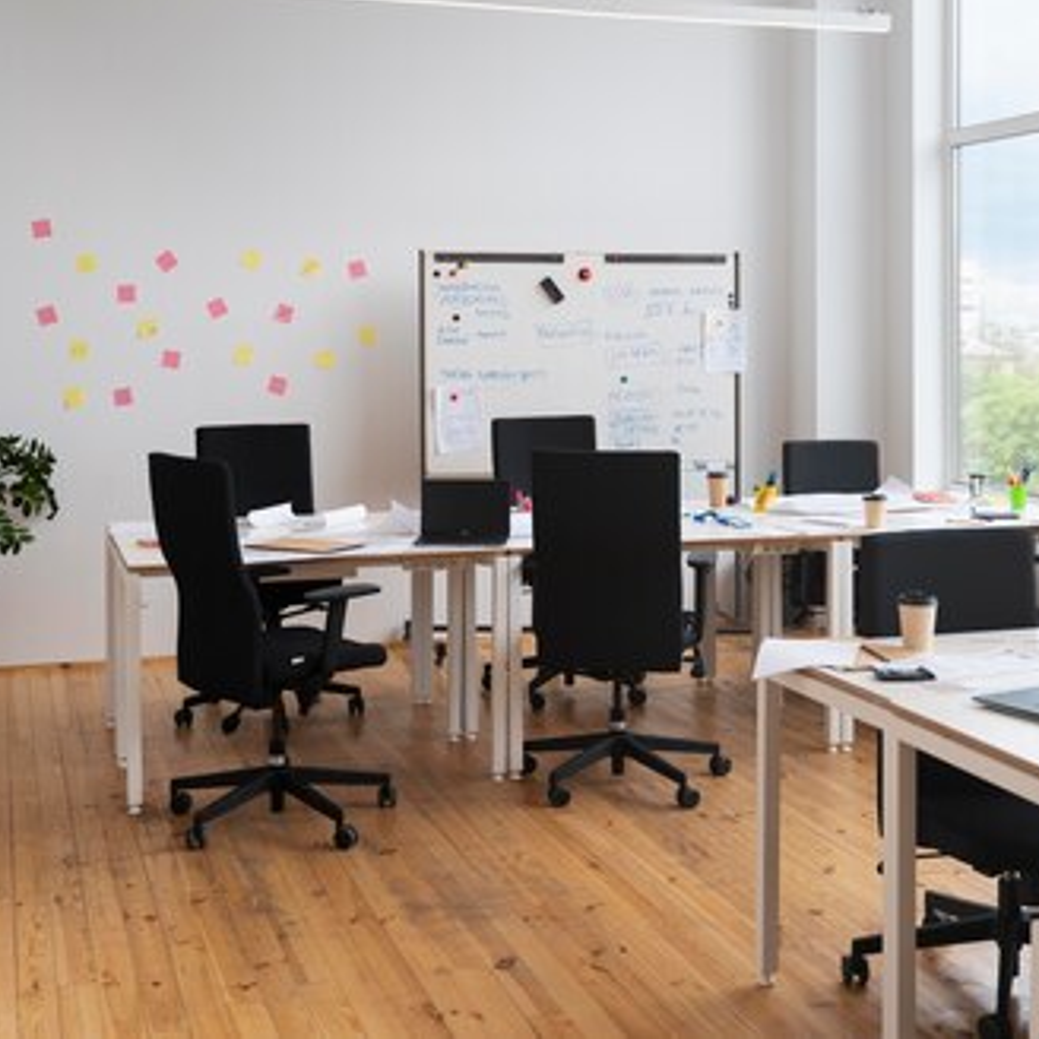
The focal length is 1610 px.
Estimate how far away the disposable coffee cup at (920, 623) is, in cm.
337.2
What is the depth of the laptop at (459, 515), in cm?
523.0
